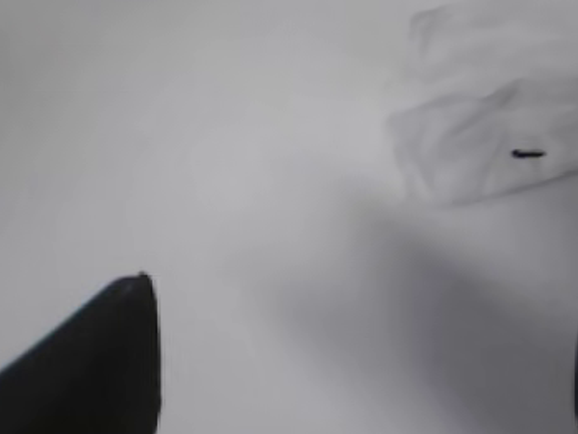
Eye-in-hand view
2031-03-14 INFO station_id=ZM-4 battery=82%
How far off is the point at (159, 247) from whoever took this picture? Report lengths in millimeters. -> around 241 mm
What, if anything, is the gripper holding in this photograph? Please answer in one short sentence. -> The gripper does not appear to be holding anything.
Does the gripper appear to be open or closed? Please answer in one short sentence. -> The gripper appears to be open.
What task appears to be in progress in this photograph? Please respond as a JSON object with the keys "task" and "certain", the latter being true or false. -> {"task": "possibly approaching a crumpled, whitish, sheet-like item on a pale surface", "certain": false}
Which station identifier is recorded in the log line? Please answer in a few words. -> Station ZM-4
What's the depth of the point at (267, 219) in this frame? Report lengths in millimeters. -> around 238 mm
